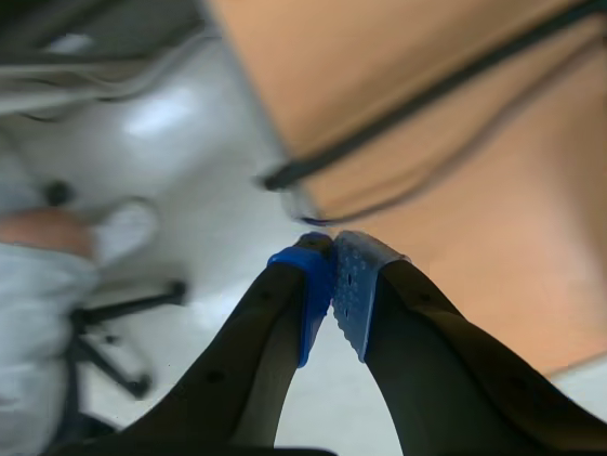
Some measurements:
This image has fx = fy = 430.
<question>What depth does the camera see the spot at (390, 145) at? Use a full sentence.</question>
<answer>The depth of the spot at (390, 145) is 329 millimeters.</answer>
<question>Determine the additional camera distance of the spot at (195, 354) over the spot at (451, 354). Use a full sentence.</question>
<answer>Seen from the camera, the spot at (195, 354) lies further off than the spot at (451, 354) by about 1252 millimeters.</answer>
<question>Depth check: which is nearer the camera, the spot at (80, 191) or the spot at (419, 419)? Use a full sentence.</question>
<answer>In the depth comparison of the spot at (80, 191) and the spot at (419, 419), the closer one is the spot at (419, 419).</answer>
<question>The spot at (531, 303): less than 180 millimeters from camera? Return a boolean.</question>
<answer>False</answer>
